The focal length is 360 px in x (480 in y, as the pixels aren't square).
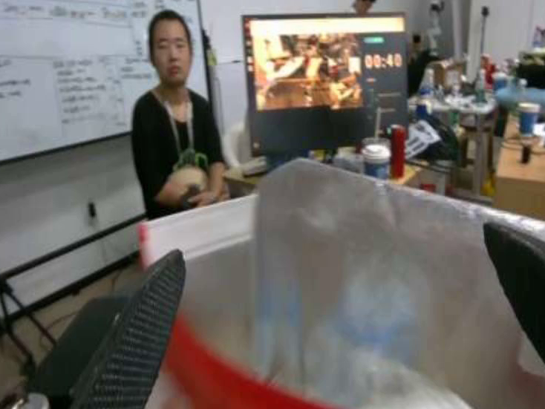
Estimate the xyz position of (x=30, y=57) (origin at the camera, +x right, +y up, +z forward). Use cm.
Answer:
(-127.3, 58.3, 201.9)

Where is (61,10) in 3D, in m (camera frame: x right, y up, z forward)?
(-1.161, 0.802, 2.099)

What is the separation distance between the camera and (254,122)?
4.309 feet

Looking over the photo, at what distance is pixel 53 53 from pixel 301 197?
2216mm

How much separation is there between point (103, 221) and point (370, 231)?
2616mm

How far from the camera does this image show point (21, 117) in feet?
6.625

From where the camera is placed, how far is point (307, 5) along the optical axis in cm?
373.3

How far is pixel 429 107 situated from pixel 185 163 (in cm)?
136.7

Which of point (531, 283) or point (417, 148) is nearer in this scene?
point (531, 283)

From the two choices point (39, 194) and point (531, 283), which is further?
point (39, 194)

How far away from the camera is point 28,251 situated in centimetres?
229.9

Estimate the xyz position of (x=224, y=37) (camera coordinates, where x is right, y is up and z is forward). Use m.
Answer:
(-0.382, 1.019, 3.002)

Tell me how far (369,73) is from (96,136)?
69.36 inches

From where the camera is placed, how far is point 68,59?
214.8 centimetres

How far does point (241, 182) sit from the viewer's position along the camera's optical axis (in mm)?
1493

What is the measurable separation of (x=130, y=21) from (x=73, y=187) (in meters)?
0.878

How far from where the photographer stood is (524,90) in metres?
2.072

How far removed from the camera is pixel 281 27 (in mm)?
1254

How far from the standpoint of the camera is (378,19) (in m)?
1.282

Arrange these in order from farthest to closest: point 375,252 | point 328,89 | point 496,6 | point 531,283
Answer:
point 496,6 → point 328,89 → point 375,252 → point 531,283

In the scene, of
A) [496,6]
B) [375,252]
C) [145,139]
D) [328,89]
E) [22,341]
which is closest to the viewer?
[375,252]

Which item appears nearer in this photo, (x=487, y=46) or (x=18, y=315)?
(x=18, y=315)

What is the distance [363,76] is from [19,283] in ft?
7.261
